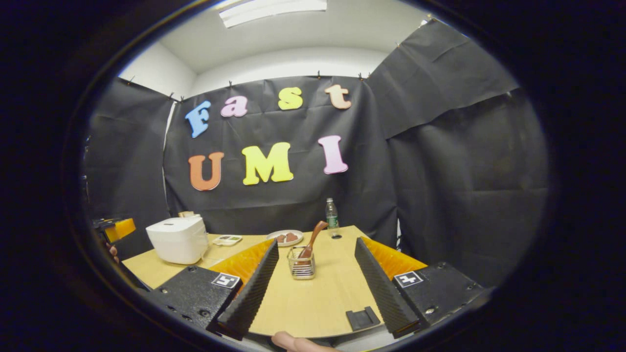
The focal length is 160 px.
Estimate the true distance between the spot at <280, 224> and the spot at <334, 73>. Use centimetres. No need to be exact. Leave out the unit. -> 159
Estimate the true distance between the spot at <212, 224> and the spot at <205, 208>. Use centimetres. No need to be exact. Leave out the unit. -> 15
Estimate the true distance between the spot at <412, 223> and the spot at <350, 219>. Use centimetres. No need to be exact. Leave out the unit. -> 46
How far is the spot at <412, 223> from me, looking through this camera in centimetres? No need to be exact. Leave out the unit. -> 89
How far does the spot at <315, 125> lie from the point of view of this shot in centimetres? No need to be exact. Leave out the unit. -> 111
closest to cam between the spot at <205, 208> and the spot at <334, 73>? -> spot at <205, 208>
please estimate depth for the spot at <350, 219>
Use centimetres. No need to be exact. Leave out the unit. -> 108
